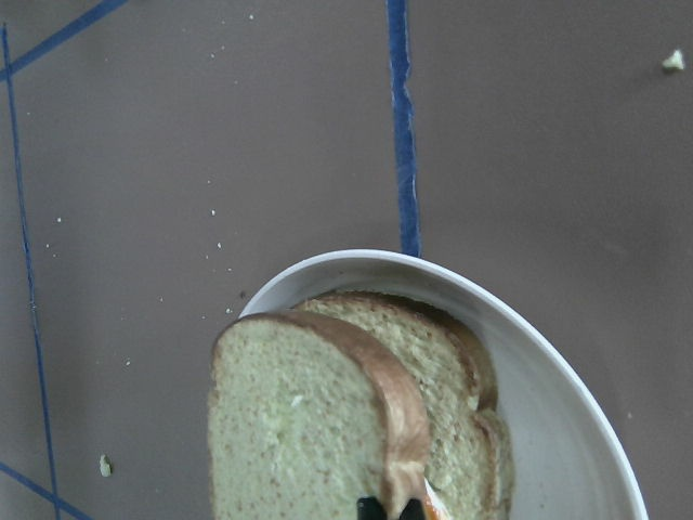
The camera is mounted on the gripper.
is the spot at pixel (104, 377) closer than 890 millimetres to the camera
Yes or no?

Yes

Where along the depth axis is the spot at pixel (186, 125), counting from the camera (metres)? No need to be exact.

Roughly 0.30 metres

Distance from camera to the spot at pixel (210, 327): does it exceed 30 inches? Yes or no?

No

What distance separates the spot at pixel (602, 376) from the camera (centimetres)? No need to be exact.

Roughly 17 centimetres

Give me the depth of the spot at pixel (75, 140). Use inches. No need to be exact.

Roughly 15 inches

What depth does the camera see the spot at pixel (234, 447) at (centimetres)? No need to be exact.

Roughly 19 centimetres

